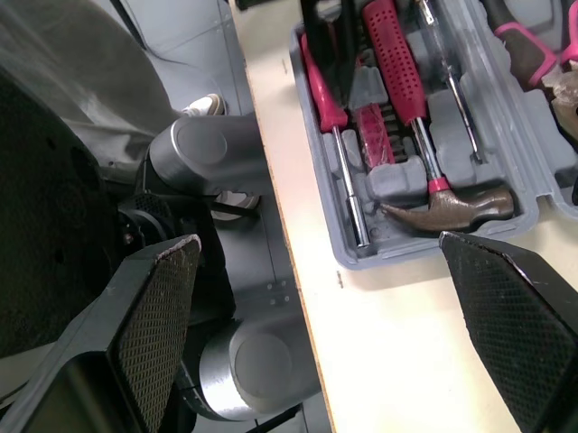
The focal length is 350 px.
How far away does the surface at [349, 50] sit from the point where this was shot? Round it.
0.23 m

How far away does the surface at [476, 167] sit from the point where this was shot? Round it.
0.21 m

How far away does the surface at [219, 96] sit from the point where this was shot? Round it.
1.09 m

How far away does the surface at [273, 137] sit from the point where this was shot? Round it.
0.28 m

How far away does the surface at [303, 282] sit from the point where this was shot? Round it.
0.24 m

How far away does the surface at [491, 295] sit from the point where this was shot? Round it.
0.08 m

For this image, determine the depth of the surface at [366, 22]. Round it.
0.26 m

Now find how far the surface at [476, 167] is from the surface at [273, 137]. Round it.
0.15 m

